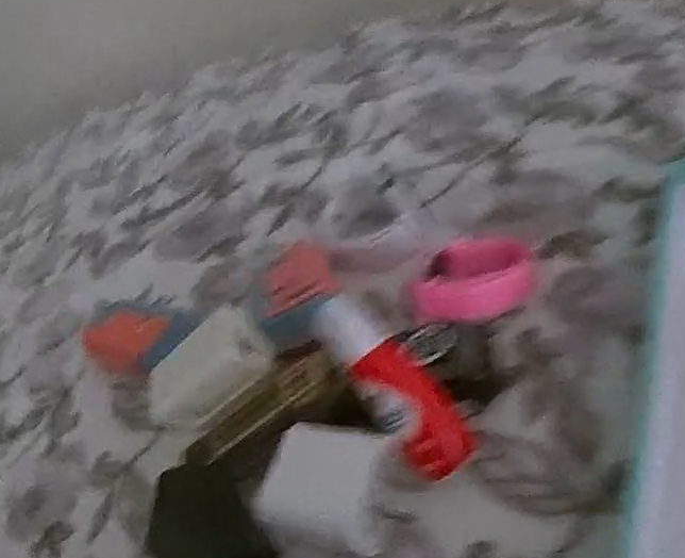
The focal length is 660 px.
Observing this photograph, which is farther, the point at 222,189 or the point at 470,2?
the point at 470,2

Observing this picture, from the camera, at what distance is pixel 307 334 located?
286 mm

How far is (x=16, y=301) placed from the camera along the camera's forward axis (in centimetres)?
51.0

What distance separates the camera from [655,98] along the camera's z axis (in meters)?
0.348

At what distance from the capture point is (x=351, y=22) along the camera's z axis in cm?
61.8

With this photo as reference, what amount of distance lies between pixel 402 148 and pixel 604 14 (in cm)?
20.7

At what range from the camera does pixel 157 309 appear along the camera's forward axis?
357mm

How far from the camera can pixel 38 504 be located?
32.3 cm

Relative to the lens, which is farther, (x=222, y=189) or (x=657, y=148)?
(x=222, y=189)

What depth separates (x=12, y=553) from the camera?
308mm

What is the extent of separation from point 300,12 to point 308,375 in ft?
1.628

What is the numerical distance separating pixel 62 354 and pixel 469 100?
306 millimetres

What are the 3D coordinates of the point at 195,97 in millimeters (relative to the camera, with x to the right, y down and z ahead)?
(-152, -188, 638)

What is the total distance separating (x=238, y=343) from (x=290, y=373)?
2.6 cm

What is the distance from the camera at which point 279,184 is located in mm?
424

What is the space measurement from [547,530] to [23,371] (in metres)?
0.371

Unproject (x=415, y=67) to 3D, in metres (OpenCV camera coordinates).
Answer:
(0.047, -0.163, 0.482)

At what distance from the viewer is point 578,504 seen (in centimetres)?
20.1

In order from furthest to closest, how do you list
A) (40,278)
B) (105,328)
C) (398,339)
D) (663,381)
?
(40,278) > (105,328) > (398,339) > (663,381)

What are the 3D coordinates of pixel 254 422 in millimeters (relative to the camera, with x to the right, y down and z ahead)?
(-36, 55, 258)

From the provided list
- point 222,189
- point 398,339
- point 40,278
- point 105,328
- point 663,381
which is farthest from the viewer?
point 40,278

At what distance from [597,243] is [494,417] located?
100 millimetres
